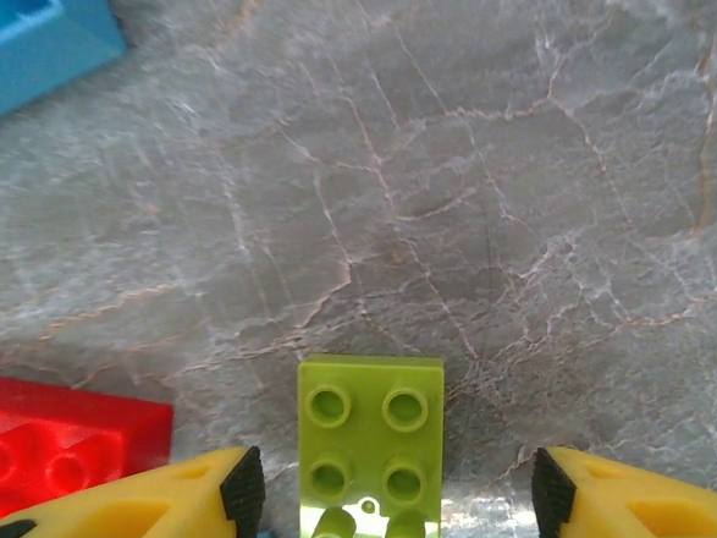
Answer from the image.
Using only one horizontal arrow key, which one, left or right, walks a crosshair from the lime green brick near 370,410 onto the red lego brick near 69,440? left
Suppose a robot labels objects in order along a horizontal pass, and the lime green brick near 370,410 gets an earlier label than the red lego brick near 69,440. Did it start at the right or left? right
